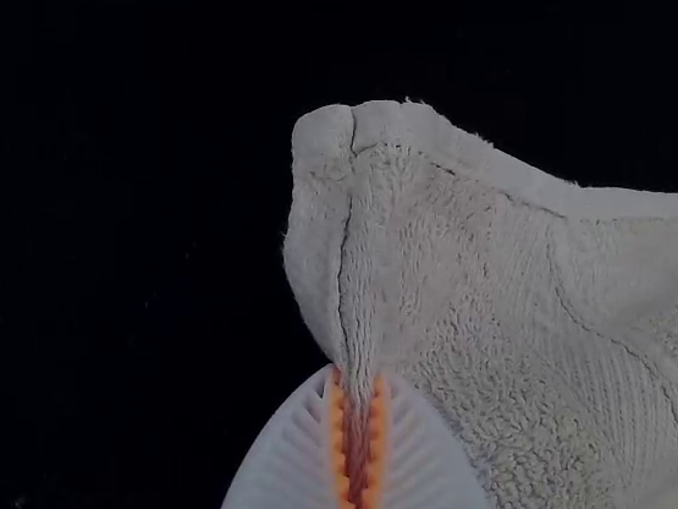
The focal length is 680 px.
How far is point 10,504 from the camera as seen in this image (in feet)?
0.535

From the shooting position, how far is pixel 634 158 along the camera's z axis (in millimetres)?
230

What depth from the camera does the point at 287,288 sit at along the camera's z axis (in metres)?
0.198

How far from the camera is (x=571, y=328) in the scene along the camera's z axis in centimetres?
15.9

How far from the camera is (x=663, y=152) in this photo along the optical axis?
0.767 ft

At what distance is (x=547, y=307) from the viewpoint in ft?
0.525

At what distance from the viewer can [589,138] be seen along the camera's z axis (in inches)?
9.08

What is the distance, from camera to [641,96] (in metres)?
0.244

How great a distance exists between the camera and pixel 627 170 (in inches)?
8.95
